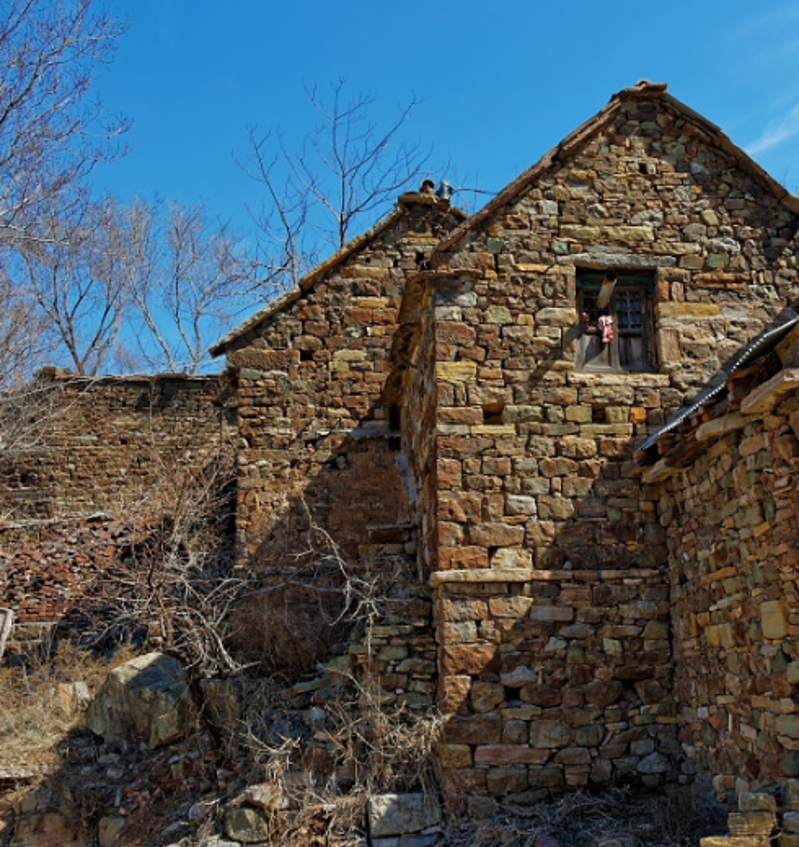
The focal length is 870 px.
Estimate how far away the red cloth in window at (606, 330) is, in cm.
875.0
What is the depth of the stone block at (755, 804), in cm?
589.5
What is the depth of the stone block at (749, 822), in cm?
580.5
